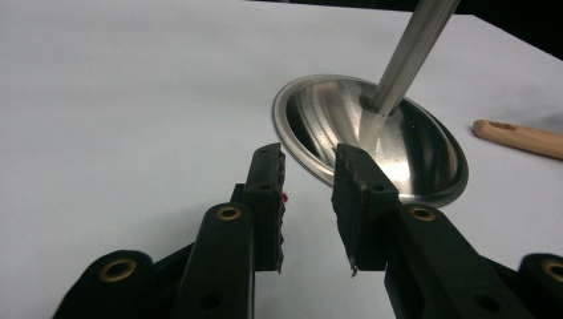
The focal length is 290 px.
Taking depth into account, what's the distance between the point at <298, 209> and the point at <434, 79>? 25.8 centimeters
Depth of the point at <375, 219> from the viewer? 7.7 centimeters
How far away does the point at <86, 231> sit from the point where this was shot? 12.0 centimeters
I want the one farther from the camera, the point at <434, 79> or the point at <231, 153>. the point at <434, 79>
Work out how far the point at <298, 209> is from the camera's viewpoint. 15.1 centimeters
